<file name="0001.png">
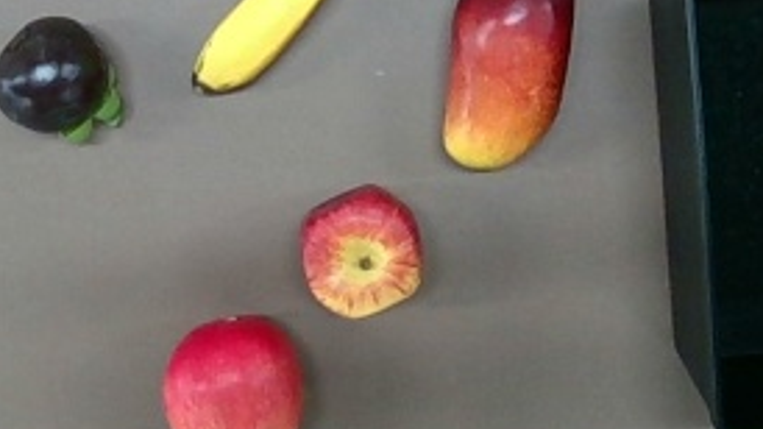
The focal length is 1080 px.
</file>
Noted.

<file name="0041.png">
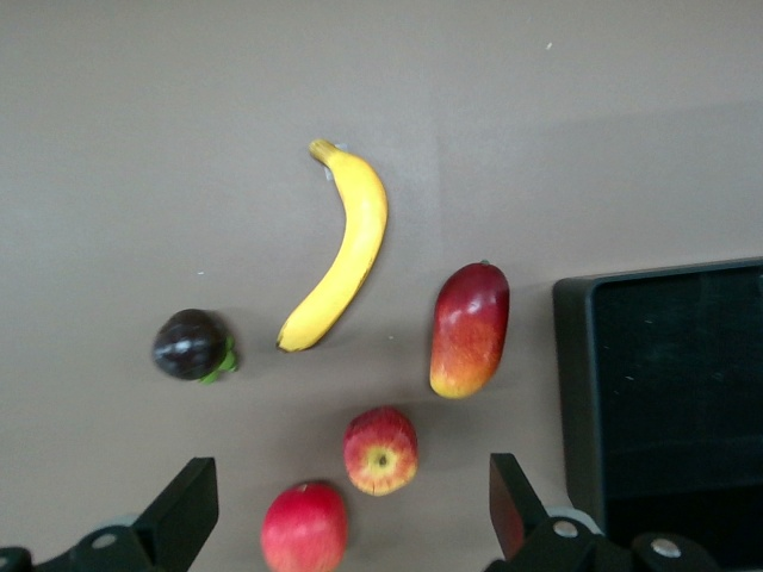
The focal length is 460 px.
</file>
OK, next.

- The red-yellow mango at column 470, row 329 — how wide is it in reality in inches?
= 2.4
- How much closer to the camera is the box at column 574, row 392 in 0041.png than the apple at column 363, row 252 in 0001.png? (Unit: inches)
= 6.5
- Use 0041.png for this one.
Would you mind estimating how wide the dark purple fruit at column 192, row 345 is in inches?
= 2.7
